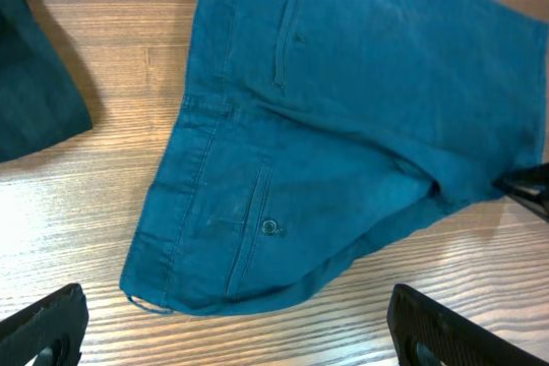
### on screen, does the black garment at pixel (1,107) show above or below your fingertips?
above

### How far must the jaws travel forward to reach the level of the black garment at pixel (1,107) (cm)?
17.1 cm

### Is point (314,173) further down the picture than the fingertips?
no

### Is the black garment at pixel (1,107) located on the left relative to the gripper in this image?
yes

